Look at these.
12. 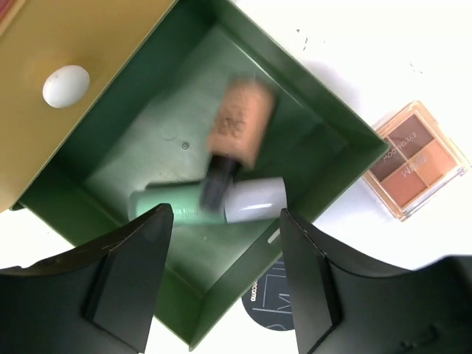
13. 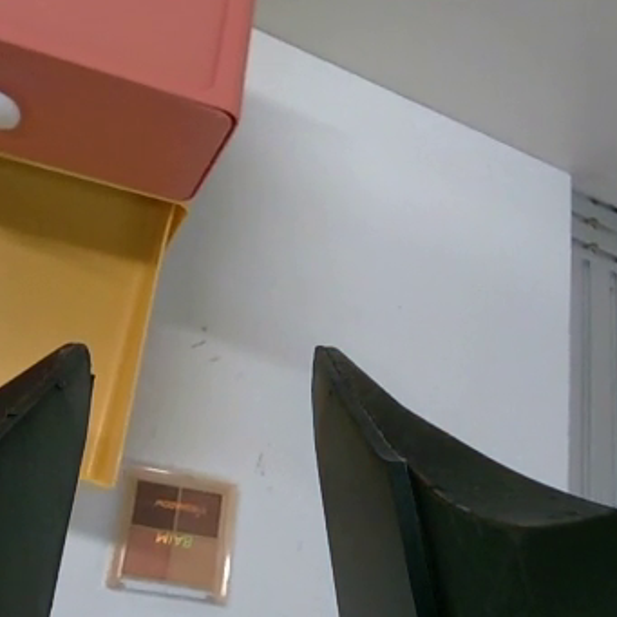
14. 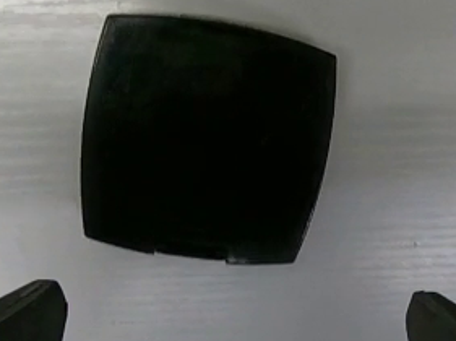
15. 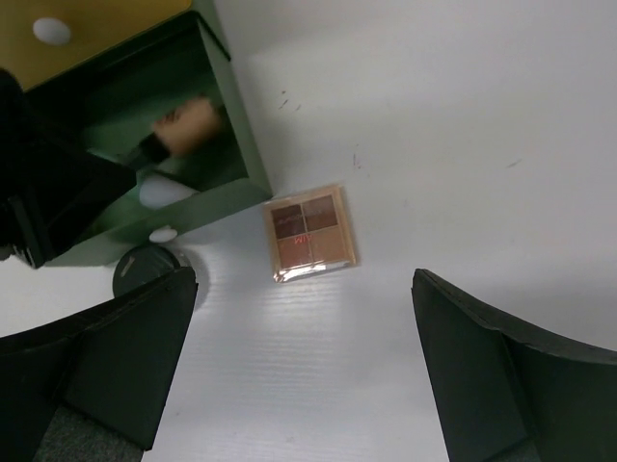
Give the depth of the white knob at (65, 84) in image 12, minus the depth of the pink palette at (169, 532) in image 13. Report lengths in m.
-0.289 m.
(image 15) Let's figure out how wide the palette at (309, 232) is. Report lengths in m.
0.068 m.
